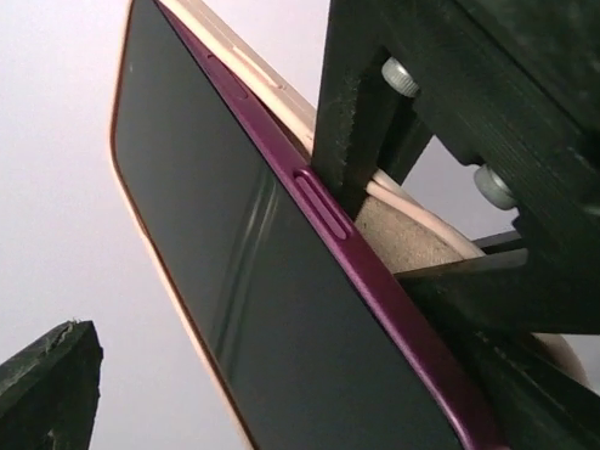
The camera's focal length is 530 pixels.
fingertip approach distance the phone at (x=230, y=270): 0.033 m
